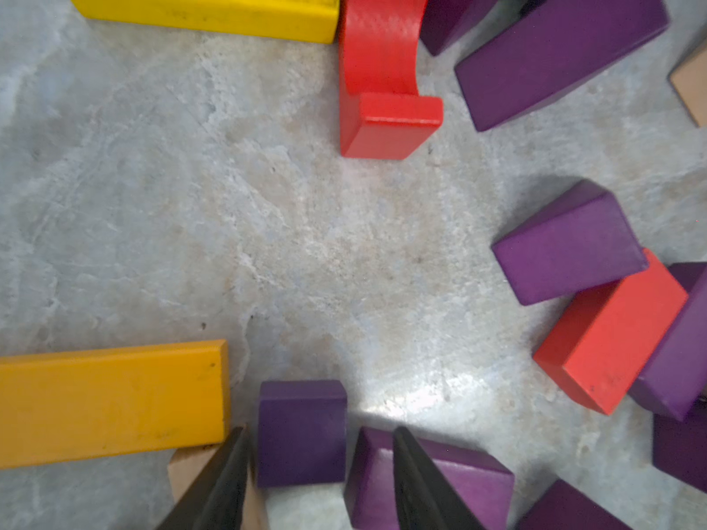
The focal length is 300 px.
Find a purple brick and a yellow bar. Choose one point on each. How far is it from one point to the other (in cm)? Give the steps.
Purple brick: pixel (303, 407), depth ≈ 9.9 cm
Yellow bar: pixel (2, 413), depth ≈ 8.7 cm
Gap across the image ≈ 8.8 cm
Depth gap = 9.9 - 8.7 = 1.2 cm
Straight-line distance = √(gap across the image² + depth gap²) = √(8.8² + 1.2²) = 8.9 cm
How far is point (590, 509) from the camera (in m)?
0.11
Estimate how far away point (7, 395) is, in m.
0.09
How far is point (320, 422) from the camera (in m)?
0.10
